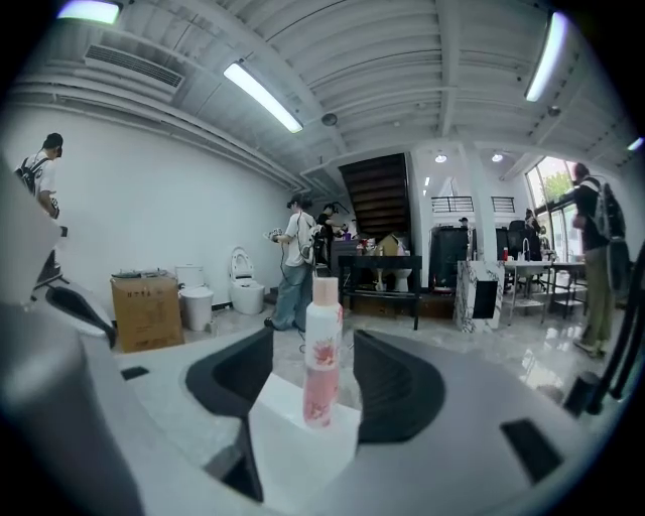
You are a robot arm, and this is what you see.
- Give me the range from the camera to pixel (405,160). Give it in feet. Return JSON.
- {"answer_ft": 8.5}
- Can you estimate how far pixel (295,328) is from pixel (244,277) (feet)? Return JSON.
- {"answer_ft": 4.2}
- Determine whether pixel (236,275) is located at a distance greater than 20 ft from the camera. Return JSON.
- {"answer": false}
- what is distance of pixel (428,251) to the camera
Give it in feet. Return JSON.
- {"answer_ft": 7.0}
- How much distance separates the camera from pixel (295,328) (feet)? Return JSON.
- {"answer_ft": 5.9}
- What's the depth of pixel (244,277) in this frame (feet)? Return JSON.
- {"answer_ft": 7.9}
